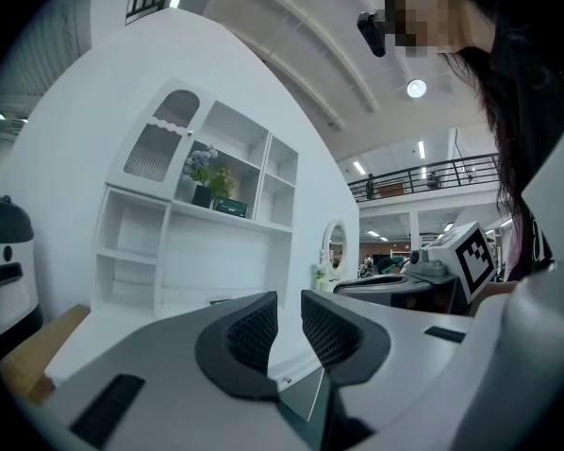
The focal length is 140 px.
Prompt: If I'm looking through this camera, how far away is pixel (x=349, y=175) (cm)? Tell me briefly.
Response: The camera depth at pixel (x=349, y=175) is 557 centimeters.

Prompt: Tell me the distance between pixel (x=321, y=108) and pixel (x=316, y=102). Measure in cm. Tell me briefly.
Response: The 3D distance between pixel (x=321, y=108) and pixel (x=316, y=102) comes to 29 centimeters.

Prompt: Find the distance between pixel (x=376, y=114) and the camera. Measure in cm. Use a full sentence.
Response: From where the picture was taken, pixel (x=376, y=114) is about 393 centimeters away.

